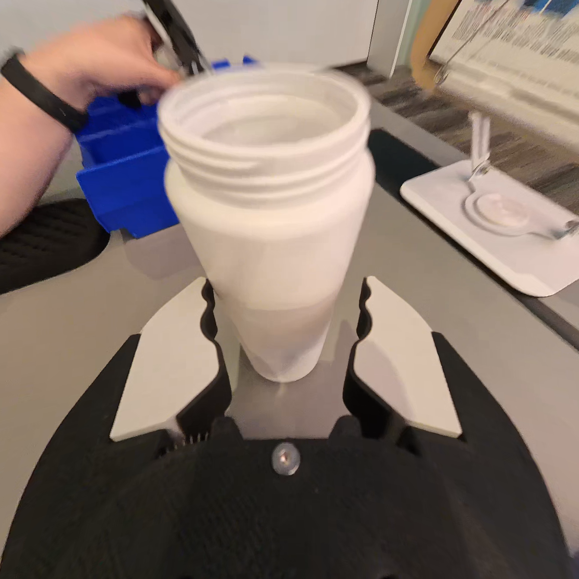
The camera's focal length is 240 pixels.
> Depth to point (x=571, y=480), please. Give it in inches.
7.0 inches
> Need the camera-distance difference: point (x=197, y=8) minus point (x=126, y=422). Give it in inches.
72.5 inches
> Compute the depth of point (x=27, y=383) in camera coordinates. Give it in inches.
8.8 inches
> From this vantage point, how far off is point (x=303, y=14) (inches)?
87.4 inches
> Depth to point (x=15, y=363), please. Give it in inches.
9.2 inches
